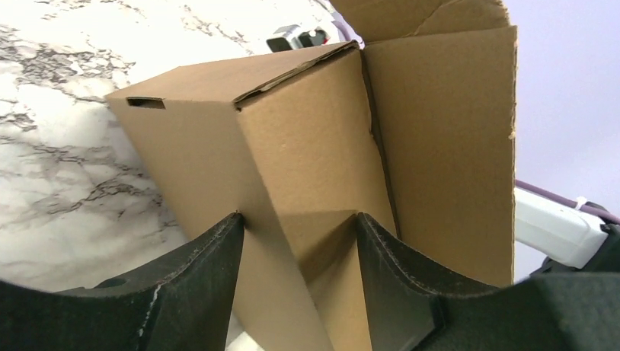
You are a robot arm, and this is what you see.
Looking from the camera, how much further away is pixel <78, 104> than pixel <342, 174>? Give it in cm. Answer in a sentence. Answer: The camera's distance to pixel <78, 104> is greater than its distance to pixel <342, 174> by 10.9 cm.
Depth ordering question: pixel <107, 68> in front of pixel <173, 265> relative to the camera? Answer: no
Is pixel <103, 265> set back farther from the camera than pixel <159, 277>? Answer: yes
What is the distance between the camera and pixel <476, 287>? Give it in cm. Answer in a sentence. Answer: The distance from the camera to pixel <476, 287> comes out to 6.8 cm.
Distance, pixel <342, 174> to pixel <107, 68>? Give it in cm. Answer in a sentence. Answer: The straight-line distance between pixel <342, 174> and pixel <107, 68> is 23.8 cm.
